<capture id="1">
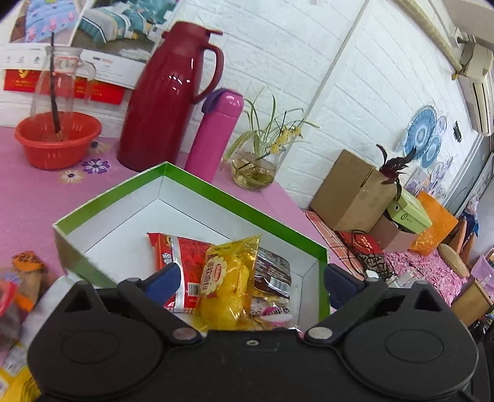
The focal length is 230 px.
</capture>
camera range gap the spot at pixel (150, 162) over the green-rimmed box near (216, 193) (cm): 7.6
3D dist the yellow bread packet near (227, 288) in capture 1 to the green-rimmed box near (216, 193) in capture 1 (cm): 16.2
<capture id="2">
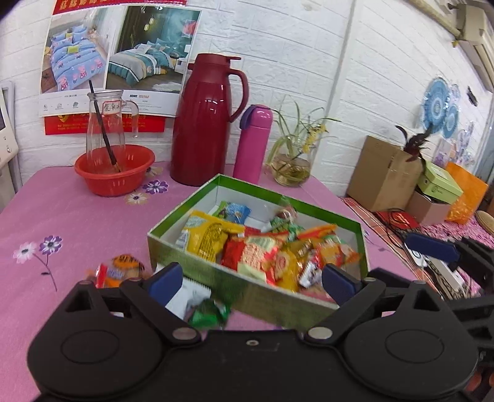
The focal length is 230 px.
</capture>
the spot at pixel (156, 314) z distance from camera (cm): 6.7
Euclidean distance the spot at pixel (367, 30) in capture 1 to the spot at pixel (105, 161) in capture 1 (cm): 78.2
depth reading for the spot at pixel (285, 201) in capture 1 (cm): 57.4
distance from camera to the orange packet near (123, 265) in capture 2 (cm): 22.8
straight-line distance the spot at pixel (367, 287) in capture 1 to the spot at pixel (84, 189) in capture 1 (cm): 38.5
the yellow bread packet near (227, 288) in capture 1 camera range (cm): 20.0
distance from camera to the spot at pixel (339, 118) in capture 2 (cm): 67.6
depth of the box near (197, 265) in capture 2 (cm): 24.3
